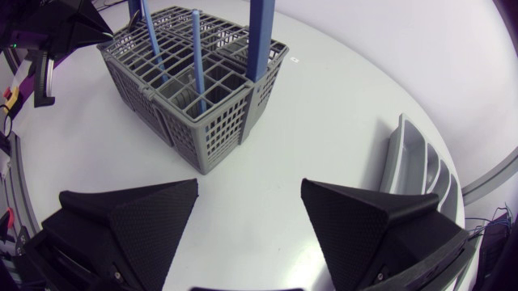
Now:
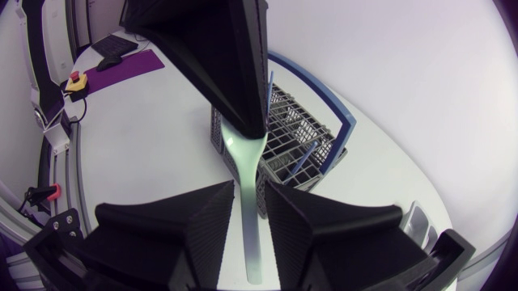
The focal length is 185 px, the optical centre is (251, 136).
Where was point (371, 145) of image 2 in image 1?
[331, 57]
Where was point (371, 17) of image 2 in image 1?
out of view
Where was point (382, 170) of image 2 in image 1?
[352, 82]
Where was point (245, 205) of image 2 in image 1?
moved
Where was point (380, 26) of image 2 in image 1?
out of view
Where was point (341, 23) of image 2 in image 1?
out of view
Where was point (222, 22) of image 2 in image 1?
moved
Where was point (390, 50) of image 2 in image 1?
out of view
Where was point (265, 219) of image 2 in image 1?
[205, 173]
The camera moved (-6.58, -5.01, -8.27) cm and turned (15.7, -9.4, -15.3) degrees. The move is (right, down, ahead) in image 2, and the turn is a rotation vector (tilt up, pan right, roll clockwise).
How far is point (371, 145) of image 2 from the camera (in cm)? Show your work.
In image 1: (331, 57)
Lens distortion: too large to triangulate
Depth ≈ 49.7 cm
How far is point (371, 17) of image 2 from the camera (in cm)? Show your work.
In image 1: out of view, so can't triangulate
Depth ≈ 44.4 cm
